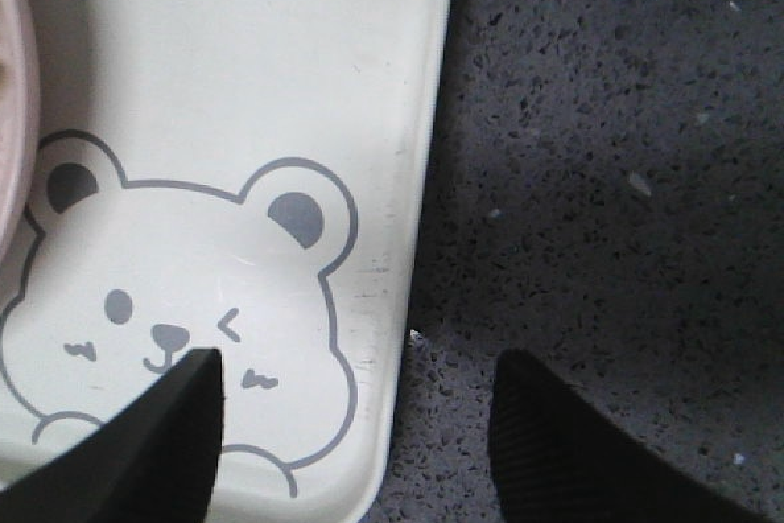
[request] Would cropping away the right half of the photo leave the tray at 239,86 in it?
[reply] yes
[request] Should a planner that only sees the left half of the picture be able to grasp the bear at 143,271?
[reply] yes
